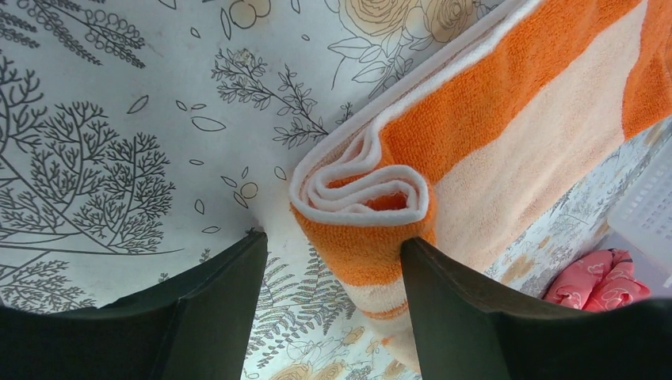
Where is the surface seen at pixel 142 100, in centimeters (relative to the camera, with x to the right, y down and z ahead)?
(-5.7, -2.7, 9.8)

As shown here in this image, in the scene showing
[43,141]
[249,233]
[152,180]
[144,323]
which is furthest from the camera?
[249,233]

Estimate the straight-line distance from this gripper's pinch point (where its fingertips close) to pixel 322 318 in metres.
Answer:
0.09

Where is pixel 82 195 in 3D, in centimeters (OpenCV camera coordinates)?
(-7.7, 0.1, 10.1)

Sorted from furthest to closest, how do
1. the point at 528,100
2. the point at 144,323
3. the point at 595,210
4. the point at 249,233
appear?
the point at 595,210 → the point at 528,100 → the point at 249,233 → the point at 144,323

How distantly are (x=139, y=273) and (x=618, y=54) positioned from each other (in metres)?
0.30

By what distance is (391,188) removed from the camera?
0.424ft

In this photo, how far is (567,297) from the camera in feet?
1.68

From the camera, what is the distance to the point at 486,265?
26.1 cm

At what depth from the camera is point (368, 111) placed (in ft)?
0.46

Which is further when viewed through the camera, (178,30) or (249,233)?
(249,233)

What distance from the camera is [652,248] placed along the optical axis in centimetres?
46.2

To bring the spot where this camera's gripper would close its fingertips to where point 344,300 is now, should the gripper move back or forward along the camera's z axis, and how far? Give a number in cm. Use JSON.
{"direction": "forward", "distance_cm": 6.6}

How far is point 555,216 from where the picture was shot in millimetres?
381

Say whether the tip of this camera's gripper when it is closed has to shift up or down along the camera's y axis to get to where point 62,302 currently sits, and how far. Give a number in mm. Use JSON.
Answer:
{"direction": "down", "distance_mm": 17}

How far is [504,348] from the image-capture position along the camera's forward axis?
5.8 cm

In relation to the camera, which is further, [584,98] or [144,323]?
[584,98]

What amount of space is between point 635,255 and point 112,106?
75.6cm

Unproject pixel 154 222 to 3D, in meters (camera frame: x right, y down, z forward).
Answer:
(-0.064, 0.011, 0.119)

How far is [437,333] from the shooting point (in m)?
0.10

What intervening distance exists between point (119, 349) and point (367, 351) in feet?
0.83

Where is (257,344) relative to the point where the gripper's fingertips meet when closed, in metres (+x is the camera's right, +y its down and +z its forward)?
(-0.042, 0.065, 0.039)

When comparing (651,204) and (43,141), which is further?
(651,204)

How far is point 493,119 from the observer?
169mm

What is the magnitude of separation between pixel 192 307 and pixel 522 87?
0.18 m

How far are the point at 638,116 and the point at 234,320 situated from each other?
33.5 centimetres

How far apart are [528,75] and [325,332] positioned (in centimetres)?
19.1
